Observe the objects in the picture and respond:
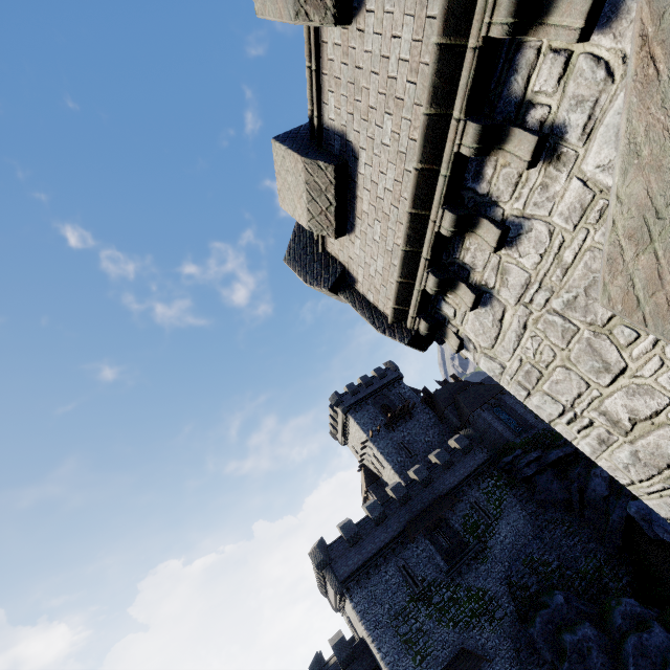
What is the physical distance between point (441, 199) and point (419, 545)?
33825mm

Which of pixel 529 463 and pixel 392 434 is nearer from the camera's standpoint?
pixel 529 463

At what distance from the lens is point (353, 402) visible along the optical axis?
46.3 m

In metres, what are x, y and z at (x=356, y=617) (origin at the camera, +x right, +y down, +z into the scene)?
(1.75, 22.98, 27.28)

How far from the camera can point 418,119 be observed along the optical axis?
4047 mm

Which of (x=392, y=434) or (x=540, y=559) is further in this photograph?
(x=392, y=434)

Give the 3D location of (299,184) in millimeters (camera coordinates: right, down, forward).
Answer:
(-637, -2729, 6086)

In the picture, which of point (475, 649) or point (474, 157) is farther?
point (475, 649)

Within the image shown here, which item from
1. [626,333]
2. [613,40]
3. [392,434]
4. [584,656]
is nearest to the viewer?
[613,40]

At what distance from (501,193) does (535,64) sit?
118 centimetres

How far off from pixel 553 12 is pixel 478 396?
4282 centimetres

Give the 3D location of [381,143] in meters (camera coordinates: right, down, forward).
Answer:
(0.66, -2.69, 4.71)

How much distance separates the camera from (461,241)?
15.5ft

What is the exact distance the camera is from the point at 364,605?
27.4m

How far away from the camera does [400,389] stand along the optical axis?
4831 centimetres

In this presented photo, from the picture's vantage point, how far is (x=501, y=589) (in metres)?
28.1

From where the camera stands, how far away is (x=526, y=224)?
386cm

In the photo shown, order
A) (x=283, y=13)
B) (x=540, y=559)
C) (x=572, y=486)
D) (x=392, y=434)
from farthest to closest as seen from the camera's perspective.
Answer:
(x=392, y=434) → (x=572, y=486) → (x=540, y=559) → (x=283, y=13)

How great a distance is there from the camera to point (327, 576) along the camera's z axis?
2861cm

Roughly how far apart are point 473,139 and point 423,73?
37.9 inches

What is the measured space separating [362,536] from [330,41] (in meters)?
34.2

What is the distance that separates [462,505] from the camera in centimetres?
3259

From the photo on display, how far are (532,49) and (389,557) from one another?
34841 millimetres
